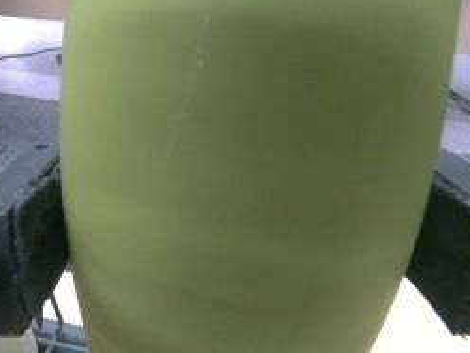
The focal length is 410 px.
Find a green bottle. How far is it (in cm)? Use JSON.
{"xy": [262, 136], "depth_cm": 5.6}
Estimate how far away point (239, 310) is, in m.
0.07
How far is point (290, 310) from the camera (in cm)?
6.6
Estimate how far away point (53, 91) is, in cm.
180.7
